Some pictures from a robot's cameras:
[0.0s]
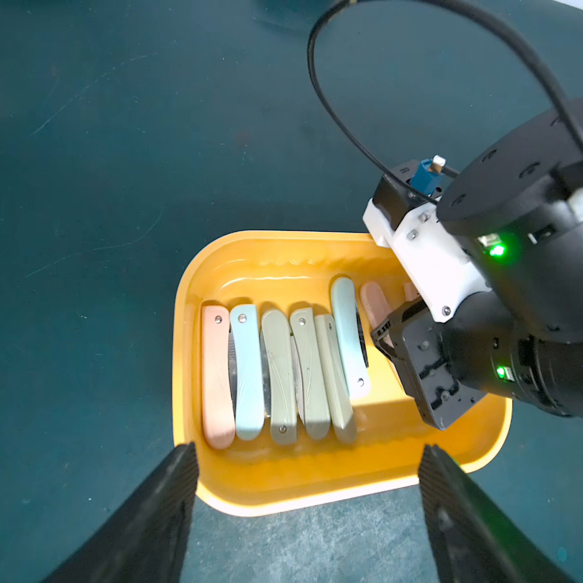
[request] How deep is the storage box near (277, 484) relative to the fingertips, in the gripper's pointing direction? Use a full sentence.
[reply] The forward offset of the storage box near (277, 484) from the gripper's fingertips along the approach axis is 7.2 cm.
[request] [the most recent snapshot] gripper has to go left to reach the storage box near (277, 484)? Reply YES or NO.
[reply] YES
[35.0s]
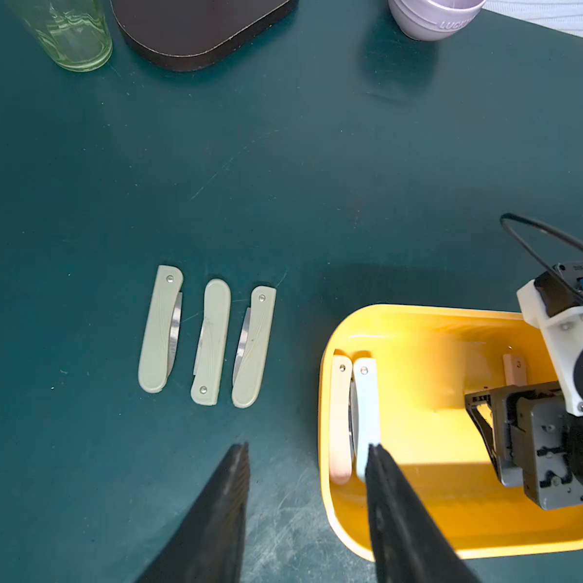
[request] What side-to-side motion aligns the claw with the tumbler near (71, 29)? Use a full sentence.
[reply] The left/right displacement of the tumbler near (71, 29) relative to the tool tip is 20.8 cm to the left.
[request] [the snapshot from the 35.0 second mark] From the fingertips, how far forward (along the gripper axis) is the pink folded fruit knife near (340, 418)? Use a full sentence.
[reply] The axial distance from the jaws to the pink folded fruit knife near (340, 418) is 13.7 cm.
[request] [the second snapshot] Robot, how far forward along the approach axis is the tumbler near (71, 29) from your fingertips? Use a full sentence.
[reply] In the gripper's forward direction, the gap from the tips to the tumbler near (71, 29) measures 28.3 cm.
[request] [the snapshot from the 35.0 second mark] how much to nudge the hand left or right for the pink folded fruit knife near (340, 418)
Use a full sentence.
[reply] Lining my fingers up with the pink folded fruit knife near (340, 418) takes a sideways move of 2.5 cm to the right.
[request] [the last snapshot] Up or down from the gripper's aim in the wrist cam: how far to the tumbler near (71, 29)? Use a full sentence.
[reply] In the tool frame, the up-or-down offset from the tool line to the tumbler near (71, 29) is 14.5 cm up.
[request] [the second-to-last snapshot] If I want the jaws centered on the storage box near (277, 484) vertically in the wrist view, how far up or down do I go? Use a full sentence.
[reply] Measured in the wrist cam image, the storage box near (277, 484)'s vertical distance from the end effector's aim line is 11.6 cm down.
